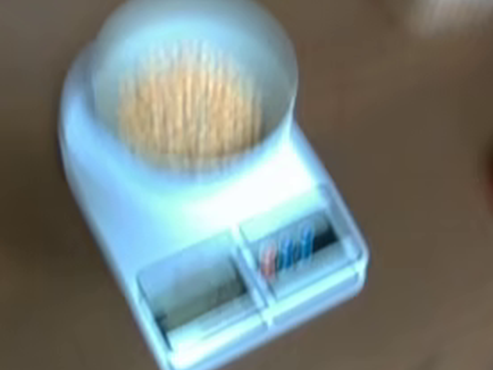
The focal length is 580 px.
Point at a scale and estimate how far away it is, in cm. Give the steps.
Pixel: (231, 245)
Endpoints: (89, 226), (295, 123)
Size in pixels = √((295 − 89)² + (226 − 123)²) = 230 px
Real size ≈ 14.3 cm
Depth = focal length × real size / size in pixels = 580 × 14.3 / 230 = 36.1 cm
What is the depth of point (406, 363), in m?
0.385
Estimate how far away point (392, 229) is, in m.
0.415
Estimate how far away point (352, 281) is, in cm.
38.6
